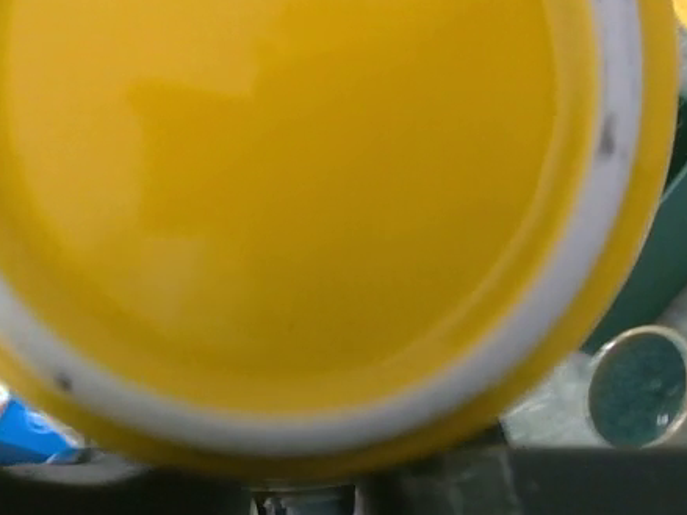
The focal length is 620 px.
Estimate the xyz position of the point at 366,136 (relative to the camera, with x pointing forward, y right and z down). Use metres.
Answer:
(0.066, 0.002, -0.013)

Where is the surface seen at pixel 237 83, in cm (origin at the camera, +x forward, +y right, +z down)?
(6.4, -1.1, -1.8)

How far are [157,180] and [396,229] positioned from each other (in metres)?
0.026

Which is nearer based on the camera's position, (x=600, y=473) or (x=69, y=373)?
(x=600, y=473)

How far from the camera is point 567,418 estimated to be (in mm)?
581

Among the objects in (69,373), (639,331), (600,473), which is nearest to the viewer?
(600,473)

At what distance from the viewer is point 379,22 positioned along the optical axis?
65 mm

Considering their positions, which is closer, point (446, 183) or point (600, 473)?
point (600, 473)

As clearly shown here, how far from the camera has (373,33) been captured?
65mm

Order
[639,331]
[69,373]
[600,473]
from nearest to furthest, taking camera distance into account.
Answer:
[600,473] → [69,373] → [639,331]

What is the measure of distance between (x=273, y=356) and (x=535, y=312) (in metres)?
0.028

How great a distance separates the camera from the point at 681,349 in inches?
15.82

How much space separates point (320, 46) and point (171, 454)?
0.148 feet

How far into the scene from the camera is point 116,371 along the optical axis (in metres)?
0.061

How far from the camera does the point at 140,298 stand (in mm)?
65

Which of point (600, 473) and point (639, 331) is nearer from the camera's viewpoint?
point (600, 473)

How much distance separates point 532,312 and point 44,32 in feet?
0.192

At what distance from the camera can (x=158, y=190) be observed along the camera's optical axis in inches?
2.56

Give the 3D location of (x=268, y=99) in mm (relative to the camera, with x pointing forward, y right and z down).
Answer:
(65, -8, -17)

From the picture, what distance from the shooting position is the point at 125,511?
51mm

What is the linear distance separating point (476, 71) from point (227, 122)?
27 mm

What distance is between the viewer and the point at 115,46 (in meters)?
0.063
